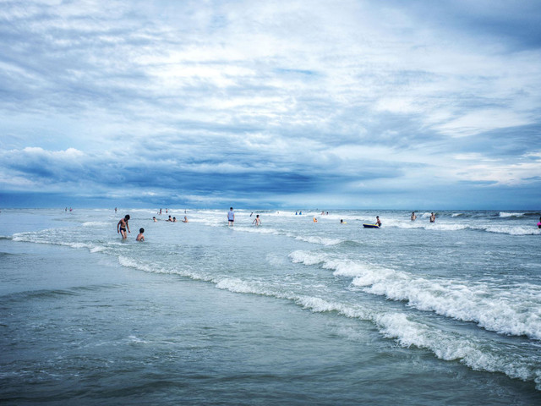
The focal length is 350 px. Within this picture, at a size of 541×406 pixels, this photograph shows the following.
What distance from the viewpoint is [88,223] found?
147 ft

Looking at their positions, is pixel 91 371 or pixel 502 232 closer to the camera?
pixel 91 371

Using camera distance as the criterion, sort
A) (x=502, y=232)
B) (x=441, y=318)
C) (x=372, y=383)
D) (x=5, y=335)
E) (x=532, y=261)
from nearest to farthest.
(x=372, y=383), (x=5, y=335), (x=441, y=318), (x=532, y=261), (x=502, y=232)

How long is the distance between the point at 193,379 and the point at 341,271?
29.9ft

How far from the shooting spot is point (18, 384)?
4477mm

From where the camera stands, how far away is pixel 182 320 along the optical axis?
7.37 meters

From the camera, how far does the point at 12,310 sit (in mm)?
7809

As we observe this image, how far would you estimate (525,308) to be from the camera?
757cm

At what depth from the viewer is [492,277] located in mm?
11414

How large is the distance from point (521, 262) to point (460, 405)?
44.7 ft

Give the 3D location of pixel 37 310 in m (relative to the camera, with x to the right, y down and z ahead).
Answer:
(-5.19, 2.40, 7.86)

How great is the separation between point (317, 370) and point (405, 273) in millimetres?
7947

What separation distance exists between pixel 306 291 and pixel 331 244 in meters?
13.2

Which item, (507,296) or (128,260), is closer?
(507,296)

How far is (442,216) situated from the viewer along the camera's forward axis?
255 feet

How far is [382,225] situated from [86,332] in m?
44.2

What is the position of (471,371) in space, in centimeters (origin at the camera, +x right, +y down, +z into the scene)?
(286, 240, 502)

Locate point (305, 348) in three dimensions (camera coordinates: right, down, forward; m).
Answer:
(0.58, 2.42, 5.86)

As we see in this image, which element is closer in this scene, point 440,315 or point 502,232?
point 440,315

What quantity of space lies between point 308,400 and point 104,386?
2.57 m

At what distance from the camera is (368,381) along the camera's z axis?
4.73 metres

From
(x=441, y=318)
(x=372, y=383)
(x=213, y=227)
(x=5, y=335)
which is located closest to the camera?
(x=372, y=383)

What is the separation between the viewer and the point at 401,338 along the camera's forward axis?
6277mm
